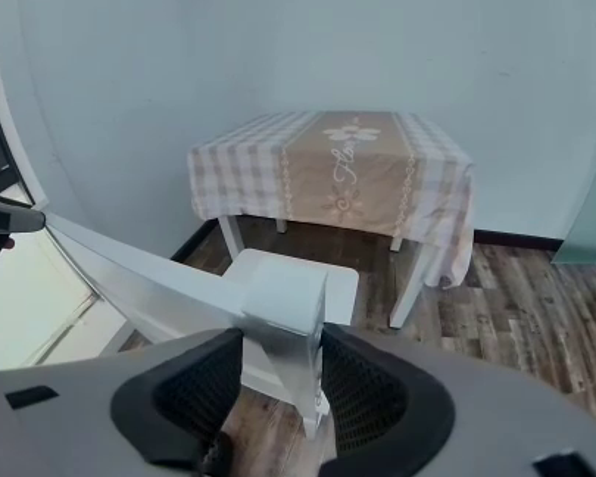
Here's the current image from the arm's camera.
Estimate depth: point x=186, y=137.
112.6 cm.
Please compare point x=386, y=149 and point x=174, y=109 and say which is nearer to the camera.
Point x=386, y=149.
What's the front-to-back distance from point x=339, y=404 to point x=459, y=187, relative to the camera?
36.1 cm.
